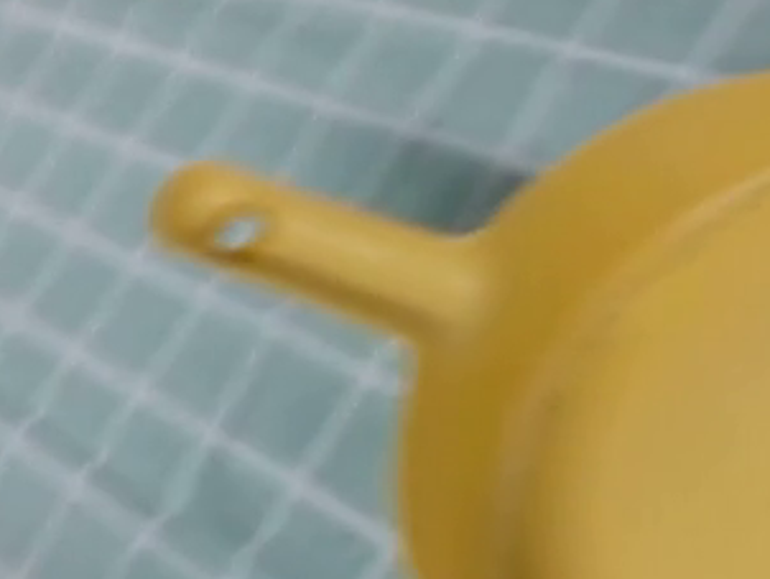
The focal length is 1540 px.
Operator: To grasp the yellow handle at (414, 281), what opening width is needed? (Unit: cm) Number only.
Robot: 2.7
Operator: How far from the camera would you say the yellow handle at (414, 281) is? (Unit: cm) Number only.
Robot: 43.2
